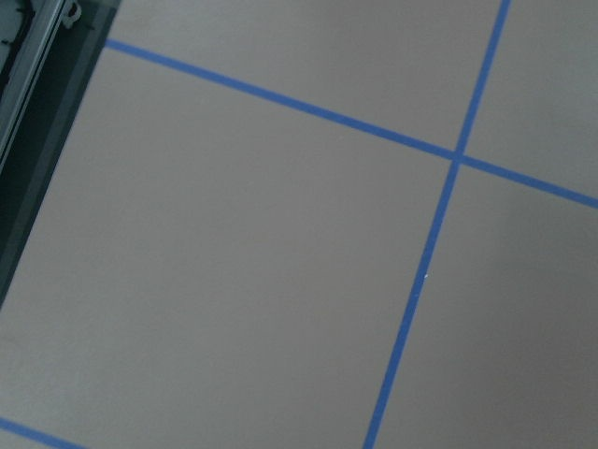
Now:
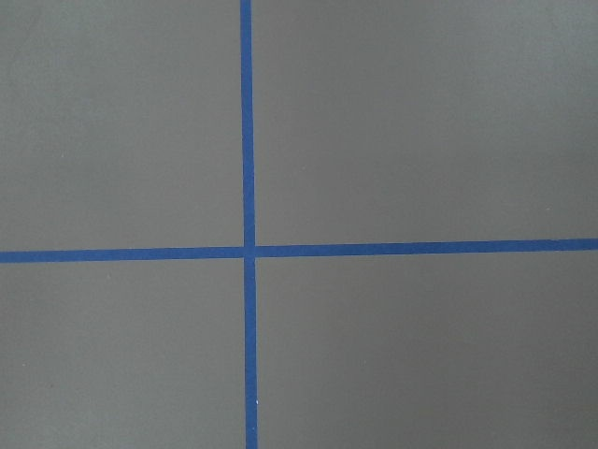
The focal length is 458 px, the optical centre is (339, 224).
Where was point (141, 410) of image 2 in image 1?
[353, 241]
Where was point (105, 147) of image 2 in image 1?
[395, 28]
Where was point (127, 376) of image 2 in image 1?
[351, 210]
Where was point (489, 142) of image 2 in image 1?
out of view
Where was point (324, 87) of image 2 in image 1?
[579, 53]
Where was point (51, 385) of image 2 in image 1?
[289, 194]
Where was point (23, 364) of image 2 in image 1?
[272, 169]
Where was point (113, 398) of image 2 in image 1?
[334, 223]
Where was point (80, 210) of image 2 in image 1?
[360, 68]
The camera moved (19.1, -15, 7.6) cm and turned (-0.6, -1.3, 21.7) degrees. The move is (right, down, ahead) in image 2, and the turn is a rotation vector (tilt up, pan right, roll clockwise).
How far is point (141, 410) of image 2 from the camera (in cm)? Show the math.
Match in image 1: (353, 241)
Lens distortion: small
With the camera's turn undone = (353, 241) rotated by (0.6, 1.3, -21.7) degrees = (368, 228)
Parallax in x = 368 - 141 = 227 px
Pixels from centre = 368 - 339 = 29 px
Depth = (focal length * move right - pixels from centre * move ahead) / parallax = (458 * 19.1 - 29 * 7.6) / 227 = (8747.8 - 220.4) / 227 = 8527.4 / 227 = 37.6 cm
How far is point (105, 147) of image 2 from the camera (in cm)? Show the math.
Match in image 1: (395, 28)
Lens distortion: small
With the camera's turn undone = (395, 28) rotated by (0.6, 1.3, -21.7) degrees = (328, 13)
Parallax in x = 328 - 105 = 223 px
Pixels from centre = 328 - 339 = -11 px
Depth = (focal length * move right - pixels from centre * move ahead) / parallax = (458 * 19.1 - (-11) * 7.6) / 223 = (8747.8 - (-83.6)) / 223 = 8831.4 / 223 = 39.6 cm
